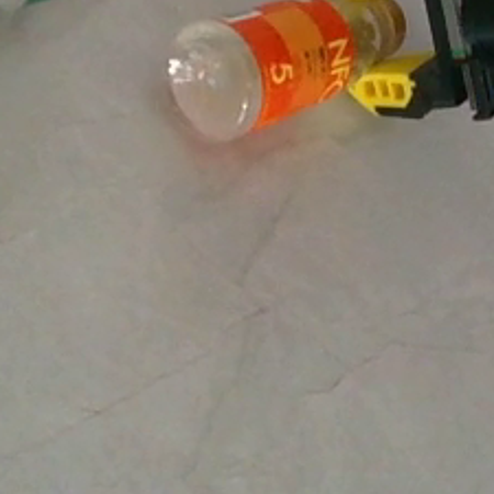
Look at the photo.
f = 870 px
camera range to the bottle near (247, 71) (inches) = 15
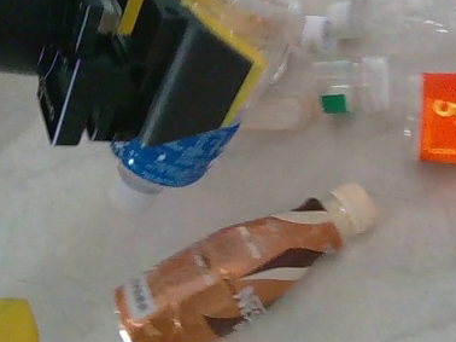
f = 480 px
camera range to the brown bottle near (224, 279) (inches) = 10
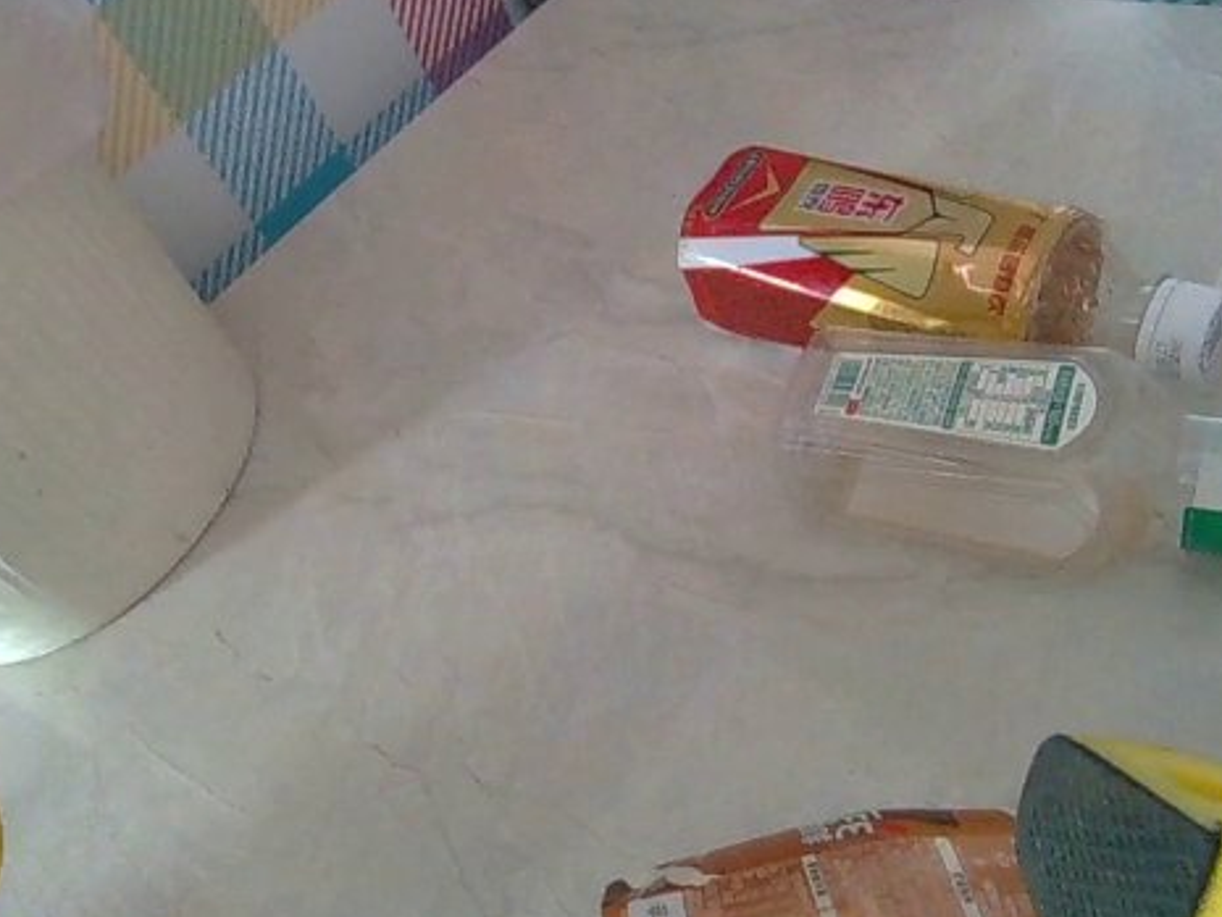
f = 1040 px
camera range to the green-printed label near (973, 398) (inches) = 12
